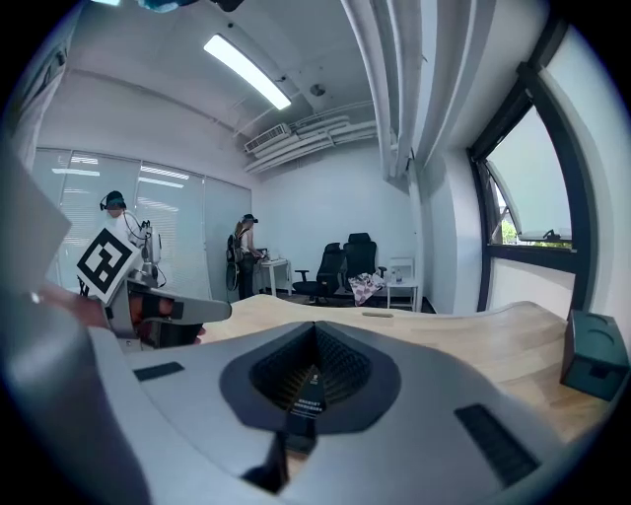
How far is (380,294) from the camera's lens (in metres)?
2.302

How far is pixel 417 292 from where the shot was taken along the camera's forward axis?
1.686m

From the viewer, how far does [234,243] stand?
2320 mm

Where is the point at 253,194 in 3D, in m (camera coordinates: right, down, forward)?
(-1.413, -1.263, 3.231)

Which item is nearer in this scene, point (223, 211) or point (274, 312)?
point (274, 312)

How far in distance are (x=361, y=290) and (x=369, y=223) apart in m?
1.130

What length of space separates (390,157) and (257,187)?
9.522 feet

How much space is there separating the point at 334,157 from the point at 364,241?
5.532ft

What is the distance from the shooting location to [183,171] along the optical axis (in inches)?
72.97

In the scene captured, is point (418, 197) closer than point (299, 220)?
Yes

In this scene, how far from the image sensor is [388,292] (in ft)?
6.009

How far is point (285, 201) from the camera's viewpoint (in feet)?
9.812

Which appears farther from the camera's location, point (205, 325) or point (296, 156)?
point (296, 156)

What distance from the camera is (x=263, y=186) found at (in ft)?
10.628

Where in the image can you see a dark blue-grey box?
(593, 365)

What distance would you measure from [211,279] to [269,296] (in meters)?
2.222

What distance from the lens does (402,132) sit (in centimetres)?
106.7

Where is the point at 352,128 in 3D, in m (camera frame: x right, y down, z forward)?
(0.590, -1.876, 1.926)
